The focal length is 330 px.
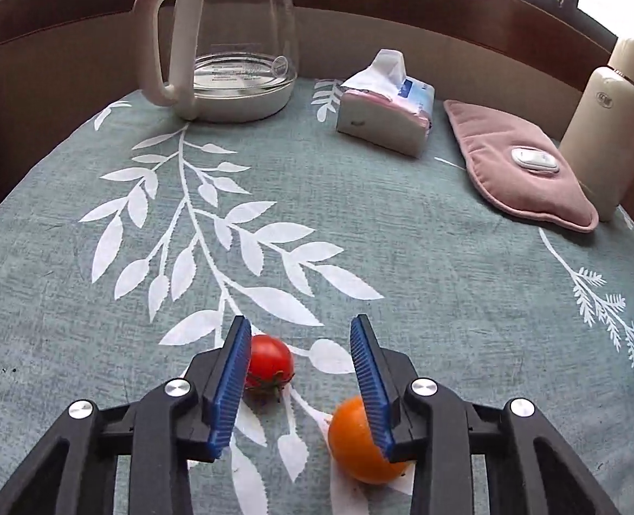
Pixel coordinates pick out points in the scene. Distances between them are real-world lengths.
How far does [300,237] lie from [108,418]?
0.166 metres

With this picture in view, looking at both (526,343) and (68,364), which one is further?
(526,343)

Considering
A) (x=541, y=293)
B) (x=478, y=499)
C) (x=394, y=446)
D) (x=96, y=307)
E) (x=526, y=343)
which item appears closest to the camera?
(x=394, y=446)

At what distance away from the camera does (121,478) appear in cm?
10.4

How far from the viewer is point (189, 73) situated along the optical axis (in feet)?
0.887

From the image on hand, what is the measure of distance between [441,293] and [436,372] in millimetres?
57

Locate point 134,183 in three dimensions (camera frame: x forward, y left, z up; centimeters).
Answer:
(22.3, 13.9, 5.5)

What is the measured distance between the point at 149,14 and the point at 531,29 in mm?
578

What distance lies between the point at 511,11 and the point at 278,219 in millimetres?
534

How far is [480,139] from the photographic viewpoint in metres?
0.321

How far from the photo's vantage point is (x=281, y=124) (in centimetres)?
32.7

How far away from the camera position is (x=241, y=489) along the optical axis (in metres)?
0.115

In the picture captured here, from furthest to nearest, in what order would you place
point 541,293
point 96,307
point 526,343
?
point 541,293 > point 526,343 > point 96,307

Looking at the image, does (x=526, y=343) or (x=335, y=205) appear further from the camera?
(x=335, y=205)

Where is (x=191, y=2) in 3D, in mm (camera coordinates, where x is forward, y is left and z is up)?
(222, 113, 231)

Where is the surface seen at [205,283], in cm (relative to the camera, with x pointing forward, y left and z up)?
(18.4, 6.4, -1.6)

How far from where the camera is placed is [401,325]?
0.186 metres

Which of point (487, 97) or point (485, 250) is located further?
point (487, 97)

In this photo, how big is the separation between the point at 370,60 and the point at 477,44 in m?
0.191

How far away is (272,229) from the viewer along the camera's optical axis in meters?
0.219

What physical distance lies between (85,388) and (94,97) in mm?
582

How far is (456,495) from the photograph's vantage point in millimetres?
47

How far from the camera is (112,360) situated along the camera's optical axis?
0.465ft
